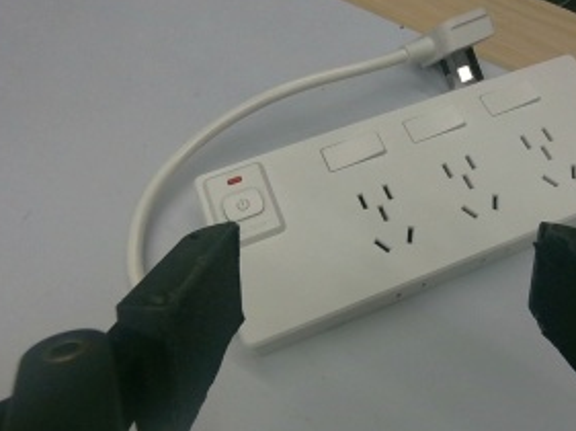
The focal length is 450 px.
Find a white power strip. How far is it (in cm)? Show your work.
Pixel: (410, 196)
Endpoints: (400, 108), (457, 273)
Size in the image = √((457 − 400)² + (273 − 108)²) = 175 px
True size ≈ 8.8 cm
Distance = focal length × true size ÷ size in the image = 450 × 8.8 ÷ 175 = 22.6 cm
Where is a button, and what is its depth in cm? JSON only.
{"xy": [242, 204], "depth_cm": 20.4}
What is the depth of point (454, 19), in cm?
23.6
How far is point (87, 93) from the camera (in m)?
0.259
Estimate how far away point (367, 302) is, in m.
0.190
